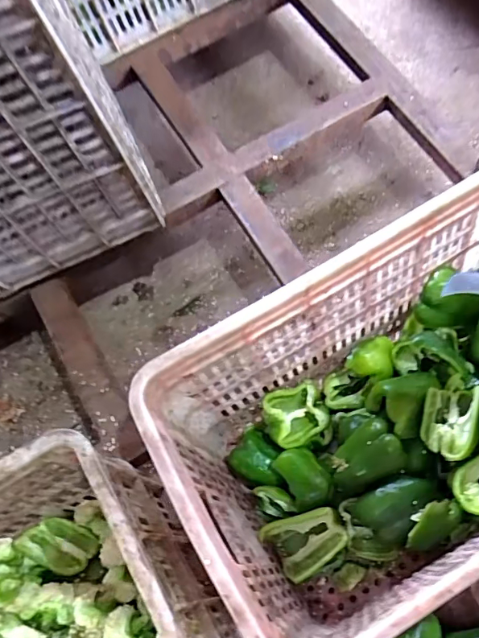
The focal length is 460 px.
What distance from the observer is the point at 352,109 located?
0.852m

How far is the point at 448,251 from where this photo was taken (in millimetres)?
619

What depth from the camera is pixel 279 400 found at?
664 mm

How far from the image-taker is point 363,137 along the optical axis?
0.951m

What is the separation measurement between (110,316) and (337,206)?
459 mm

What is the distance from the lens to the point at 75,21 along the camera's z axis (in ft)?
3.135

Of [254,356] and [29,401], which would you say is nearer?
[254,356]

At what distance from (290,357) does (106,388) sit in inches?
10.81

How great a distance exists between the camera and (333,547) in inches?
21.69

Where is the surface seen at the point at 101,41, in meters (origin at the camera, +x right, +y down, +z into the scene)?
(-0.207, -0.440, 0.998)

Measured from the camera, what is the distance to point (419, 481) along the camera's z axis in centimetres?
54.6

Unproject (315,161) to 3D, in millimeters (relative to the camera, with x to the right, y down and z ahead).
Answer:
(158, -276, 953)

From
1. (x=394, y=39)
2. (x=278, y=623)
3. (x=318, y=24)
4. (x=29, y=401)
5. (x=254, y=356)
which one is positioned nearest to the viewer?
(x=278, y=623)

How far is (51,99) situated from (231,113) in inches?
19.44

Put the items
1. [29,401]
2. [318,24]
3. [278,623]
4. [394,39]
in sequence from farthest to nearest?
[394,39] → [318,24] → [29,401] → [278,623]

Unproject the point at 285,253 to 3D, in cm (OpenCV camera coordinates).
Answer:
(8.0, -8.7, 74.5)

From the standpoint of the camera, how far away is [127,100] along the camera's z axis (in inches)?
40.32

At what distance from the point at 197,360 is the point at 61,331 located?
0.339 meters

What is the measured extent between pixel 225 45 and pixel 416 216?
2.249ft

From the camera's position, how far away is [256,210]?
2.592 feet

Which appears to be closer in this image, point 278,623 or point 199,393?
point 278,623

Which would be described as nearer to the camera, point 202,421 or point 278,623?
point 278,623

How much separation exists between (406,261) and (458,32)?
0.783m
